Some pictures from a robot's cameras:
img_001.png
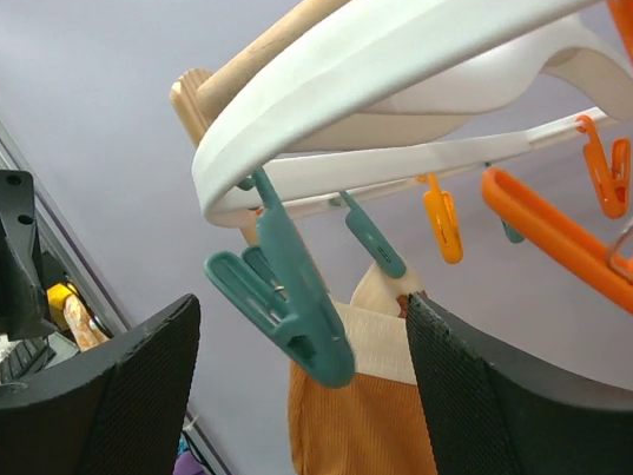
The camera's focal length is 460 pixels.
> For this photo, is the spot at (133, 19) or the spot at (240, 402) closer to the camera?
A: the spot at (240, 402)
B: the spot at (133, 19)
B
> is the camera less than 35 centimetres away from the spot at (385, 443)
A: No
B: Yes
B
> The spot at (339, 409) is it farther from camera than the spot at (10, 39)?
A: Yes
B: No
B
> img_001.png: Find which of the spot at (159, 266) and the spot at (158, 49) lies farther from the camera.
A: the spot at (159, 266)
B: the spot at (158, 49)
A
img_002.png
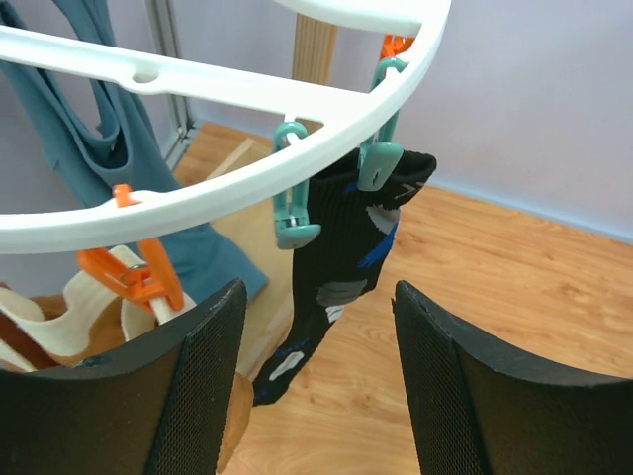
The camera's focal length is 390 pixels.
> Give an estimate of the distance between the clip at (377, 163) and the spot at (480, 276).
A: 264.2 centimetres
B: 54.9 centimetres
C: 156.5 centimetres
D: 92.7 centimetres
B
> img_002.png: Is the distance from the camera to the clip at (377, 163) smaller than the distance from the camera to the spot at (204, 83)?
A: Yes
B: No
B
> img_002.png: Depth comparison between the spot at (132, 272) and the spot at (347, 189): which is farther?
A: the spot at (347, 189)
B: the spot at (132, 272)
A
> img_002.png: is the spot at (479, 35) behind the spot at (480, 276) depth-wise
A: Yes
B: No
B
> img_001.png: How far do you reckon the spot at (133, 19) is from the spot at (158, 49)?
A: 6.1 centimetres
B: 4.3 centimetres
B
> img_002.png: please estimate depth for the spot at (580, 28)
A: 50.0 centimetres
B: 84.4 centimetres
A
